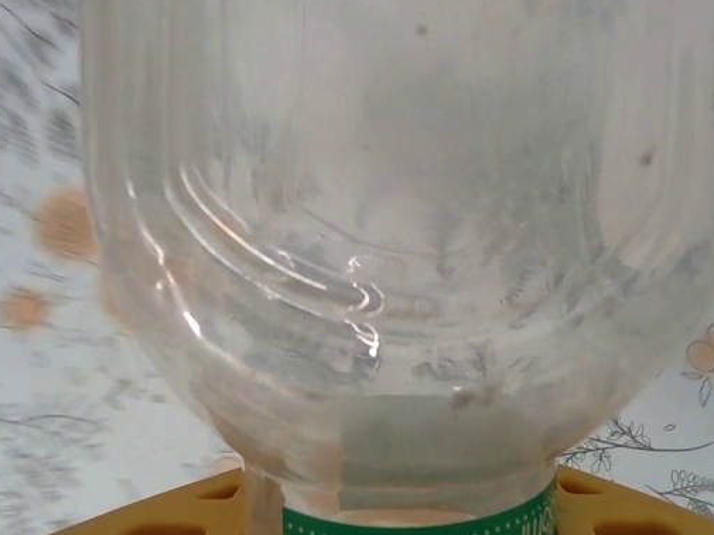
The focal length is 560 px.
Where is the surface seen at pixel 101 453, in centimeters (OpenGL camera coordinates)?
(-9.7, -7.1, -21.4)

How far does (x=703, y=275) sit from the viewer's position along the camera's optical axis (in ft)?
0.653

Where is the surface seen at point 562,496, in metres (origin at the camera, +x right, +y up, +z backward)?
(0.028, -0.031, -0.073)

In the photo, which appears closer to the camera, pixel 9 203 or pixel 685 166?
pixel 685 166

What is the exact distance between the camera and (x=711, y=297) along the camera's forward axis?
0.657 feet

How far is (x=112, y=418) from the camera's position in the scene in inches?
8.48

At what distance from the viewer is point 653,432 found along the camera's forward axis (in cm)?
19.7

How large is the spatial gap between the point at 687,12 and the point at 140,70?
8.44 inches

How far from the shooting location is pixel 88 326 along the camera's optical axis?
0.222 meters

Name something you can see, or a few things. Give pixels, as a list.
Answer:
- clear bottle (406, 232)

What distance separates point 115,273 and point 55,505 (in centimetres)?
9.0

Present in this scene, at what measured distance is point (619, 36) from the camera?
0.693 ft

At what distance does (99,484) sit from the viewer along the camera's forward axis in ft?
0.697

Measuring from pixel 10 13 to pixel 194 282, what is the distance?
0.478ft

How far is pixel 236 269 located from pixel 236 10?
10.3 cm

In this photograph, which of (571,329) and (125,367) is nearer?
(571,329)

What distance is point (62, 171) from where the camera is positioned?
23.2 cm

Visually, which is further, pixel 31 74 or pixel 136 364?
pixel 31 74
